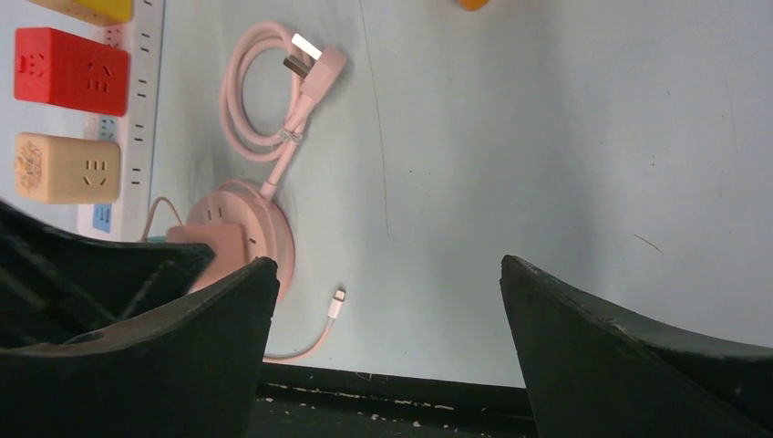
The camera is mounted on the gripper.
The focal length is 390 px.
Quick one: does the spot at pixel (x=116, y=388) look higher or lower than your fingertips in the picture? The spot at pixel (x=116, y=388) is lower in the picture.
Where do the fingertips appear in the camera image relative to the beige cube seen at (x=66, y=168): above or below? In the camera image, the fingertips are below the beige cube seen at (x=66, y=168).
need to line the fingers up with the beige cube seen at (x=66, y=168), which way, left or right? Relative to the end effector, the beige cube seen at (x=66, y=168) falls on the left.
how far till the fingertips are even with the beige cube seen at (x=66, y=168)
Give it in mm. The approach depth from the fingertips to the beige cube seen at (x=66, y=168) is about 159 millimeters.
